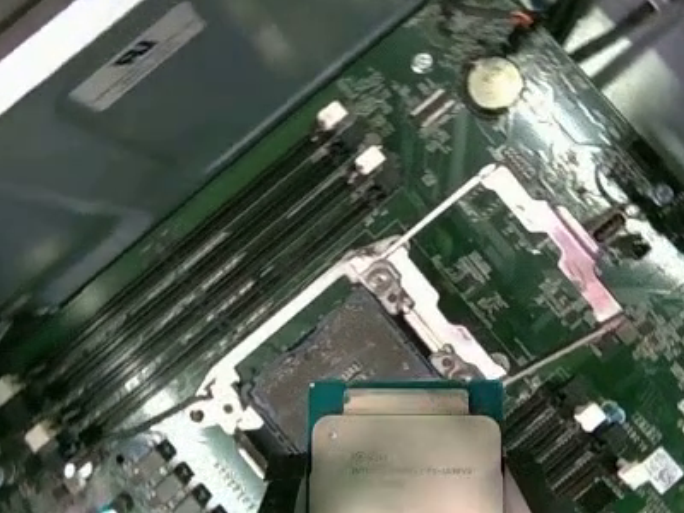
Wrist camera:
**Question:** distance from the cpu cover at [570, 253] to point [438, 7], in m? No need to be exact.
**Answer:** 0.10 metres

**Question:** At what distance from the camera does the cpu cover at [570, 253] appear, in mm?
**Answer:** 246 millimetres

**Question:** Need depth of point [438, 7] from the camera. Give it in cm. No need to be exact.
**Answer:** 25 centimetres

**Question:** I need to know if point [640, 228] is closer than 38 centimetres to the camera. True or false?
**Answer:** True

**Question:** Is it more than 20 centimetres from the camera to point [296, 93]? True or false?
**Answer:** True

